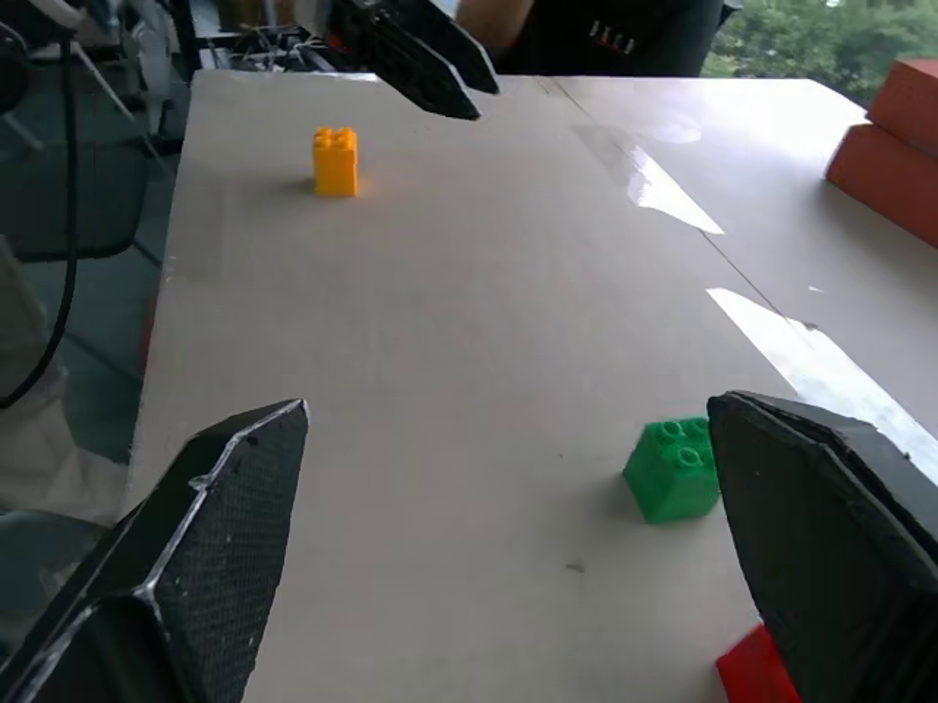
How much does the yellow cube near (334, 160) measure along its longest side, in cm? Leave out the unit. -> 4.9
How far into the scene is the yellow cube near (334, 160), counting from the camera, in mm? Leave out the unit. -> 418
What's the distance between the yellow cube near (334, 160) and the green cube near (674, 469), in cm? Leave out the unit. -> 31.8
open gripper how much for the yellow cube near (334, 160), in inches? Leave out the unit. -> 1.2
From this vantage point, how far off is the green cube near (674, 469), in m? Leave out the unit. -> 0.235
